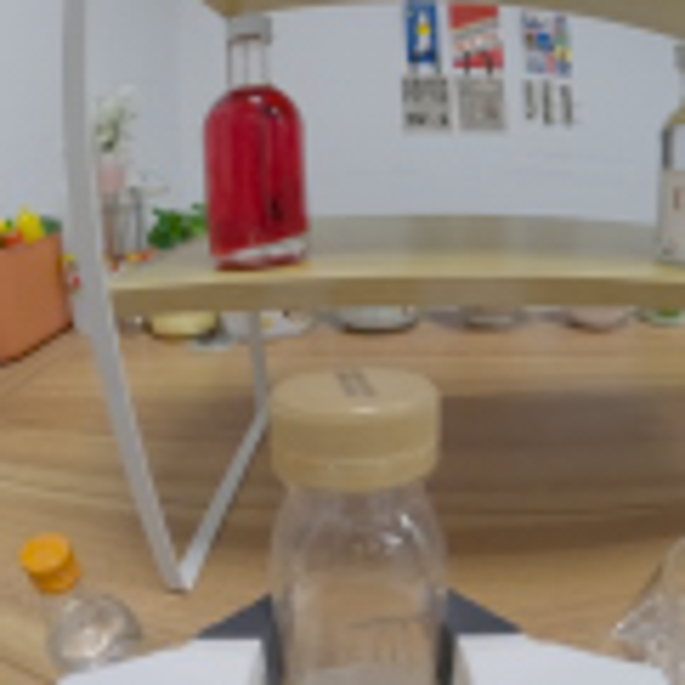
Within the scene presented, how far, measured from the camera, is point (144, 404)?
43.2cm

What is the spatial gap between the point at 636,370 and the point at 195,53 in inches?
80.51

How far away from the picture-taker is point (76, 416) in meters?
0.41

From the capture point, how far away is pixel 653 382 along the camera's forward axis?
420 mm

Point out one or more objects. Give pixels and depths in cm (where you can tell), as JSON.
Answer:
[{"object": "clear jar", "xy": [359, 568]}, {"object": "orange cap", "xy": [53, 563], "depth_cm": 11.6}, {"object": "wooden shelf rack", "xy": [506, 257]}, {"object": "orange pot", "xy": [2, 291], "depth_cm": 51.9}]

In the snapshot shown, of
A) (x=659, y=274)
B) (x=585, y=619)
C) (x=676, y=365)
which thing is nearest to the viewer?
(x=659, y=274)

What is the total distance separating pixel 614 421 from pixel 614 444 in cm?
3.9

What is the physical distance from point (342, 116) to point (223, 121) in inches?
73.06

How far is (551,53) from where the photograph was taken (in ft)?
5.36

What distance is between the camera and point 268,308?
0.16 meters

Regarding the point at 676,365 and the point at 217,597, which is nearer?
the point at 217,597

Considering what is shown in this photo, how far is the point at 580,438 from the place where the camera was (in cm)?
34.3

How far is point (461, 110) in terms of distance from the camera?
1.77 m

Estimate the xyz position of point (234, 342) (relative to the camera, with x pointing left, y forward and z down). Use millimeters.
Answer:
(128, 581, 0)

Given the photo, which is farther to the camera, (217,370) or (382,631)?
(217,370)

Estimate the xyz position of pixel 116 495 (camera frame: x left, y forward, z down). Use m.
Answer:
(0.155, 0.302, 0.104)

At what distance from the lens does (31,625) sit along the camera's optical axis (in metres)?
0.19

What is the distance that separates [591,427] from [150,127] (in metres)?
1.81
